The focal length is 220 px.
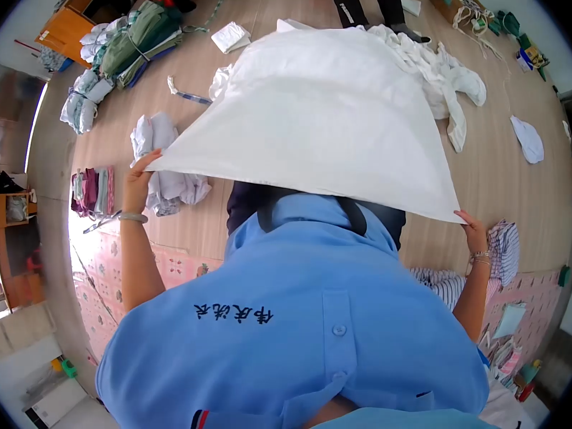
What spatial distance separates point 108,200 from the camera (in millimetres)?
862

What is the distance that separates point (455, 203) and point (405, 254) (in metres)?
0.434

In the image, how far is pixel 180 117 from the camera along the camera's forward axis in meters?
0.799

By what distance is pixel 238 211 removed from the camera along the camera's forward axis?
49.3cm

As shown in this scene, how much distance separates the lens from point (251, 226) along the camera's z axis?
37.6cm

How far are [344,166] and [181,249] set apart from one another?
790 millimetres

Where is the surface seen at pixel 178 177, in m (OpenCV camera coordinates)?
(-0.400, -0.138, 0.738)

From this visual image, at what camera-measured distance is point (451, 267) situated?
0.819 meters

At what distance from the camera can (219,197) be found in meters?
0.857

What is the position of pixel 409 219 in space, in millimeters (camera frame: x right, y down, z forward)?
(508, 20, 801)

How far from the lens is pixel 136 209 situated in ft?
1.169

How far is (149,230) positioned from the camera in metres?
0.886

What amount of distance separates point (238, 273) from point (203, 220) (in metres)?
0.739

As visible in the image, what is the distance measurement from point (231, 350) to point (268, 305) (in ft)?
0.174

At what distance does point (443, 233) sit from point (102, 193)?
166.4cm

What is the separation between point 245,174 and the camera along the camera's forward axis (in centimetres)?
38.3

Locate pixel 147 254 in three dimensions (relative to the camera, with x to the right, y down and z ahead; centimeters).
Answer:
(-26.4, 7.7, 35.5)

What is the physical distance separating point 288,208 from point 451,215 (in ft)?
1.347
